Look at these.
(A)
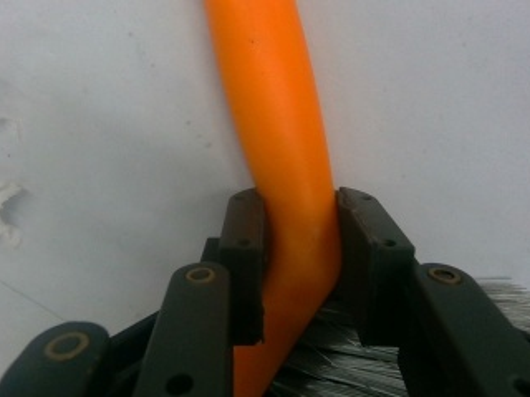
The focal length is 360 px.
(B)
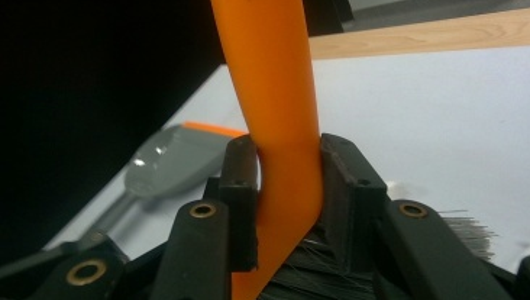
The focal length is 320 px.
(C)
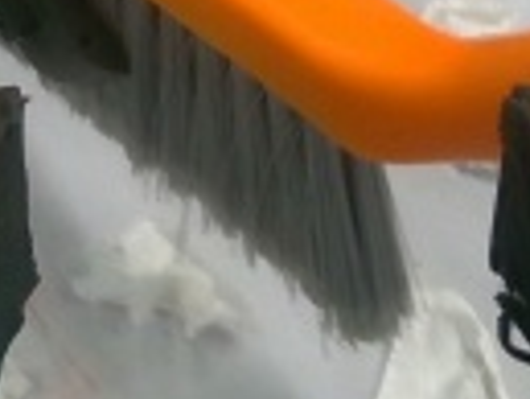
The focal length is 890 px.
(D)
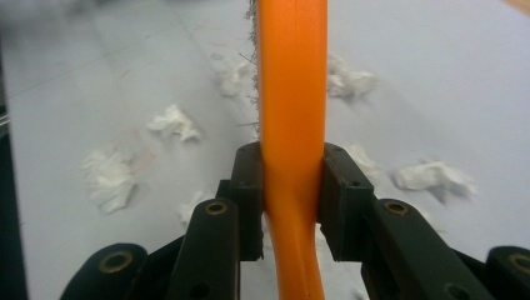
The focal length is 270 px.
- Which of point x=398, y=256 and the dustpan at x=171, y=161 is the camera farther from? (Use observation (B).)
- The dustpan at x=171, y=161
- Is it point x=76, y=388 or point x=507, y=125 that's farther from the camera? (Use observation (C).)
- Point x=76, y=388
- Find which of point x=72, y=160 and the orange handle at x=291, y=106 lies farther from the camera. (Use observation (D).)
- Point x=72, y=160
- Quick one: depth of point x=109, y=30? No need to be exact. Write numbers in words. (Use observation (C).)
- Seven inches
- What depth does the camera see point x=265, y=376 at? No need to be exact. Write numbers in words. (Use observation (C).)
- Ten inches
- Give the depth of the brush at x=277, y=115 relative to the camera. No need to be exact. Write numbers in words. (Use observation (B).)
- Three inches
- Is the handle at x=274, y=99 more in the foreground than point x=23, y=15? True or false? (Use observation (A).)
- True
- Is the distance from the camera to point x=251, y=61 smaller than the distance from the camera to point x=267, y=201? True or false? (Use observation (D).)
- False
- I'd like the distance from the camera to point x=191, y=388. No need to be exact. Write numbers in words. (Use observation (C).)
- Ten inches
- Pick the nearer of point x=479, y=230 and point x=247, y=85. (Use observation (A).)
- Point x=247, y=85
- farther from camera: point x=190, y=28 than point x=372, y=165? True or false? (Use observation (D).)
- True
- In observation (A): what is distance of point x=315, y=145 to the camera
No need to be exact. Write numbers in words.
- Three inches
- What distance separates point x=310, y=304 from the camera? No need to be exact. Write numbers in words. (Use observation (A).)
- Four inches
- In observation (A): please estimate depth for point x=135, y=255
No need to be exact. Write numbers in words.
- Four inches
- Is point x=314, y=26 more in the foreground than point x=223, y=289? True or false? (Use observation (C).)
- True
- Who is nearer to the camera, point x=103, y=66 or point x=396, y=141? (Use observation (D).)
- Point x=396, y=141
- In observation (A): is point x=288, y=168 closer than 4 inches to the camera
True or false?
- True
